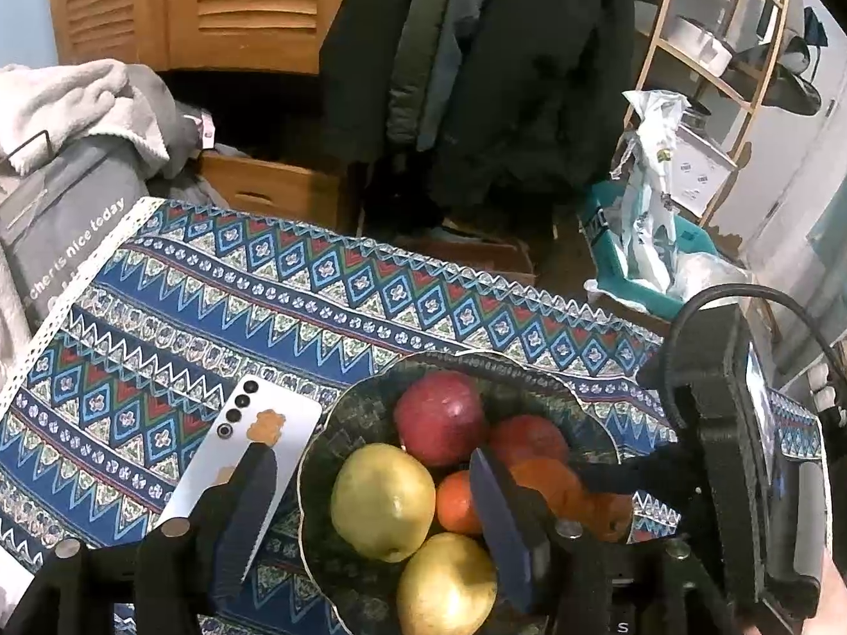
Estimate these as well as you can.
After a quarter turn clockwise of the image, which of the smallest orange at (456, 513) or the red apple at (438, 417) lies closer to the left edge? the smallest orange
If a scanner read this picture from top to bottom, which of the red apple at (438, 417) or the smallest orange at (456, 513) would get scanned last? the smallest orange
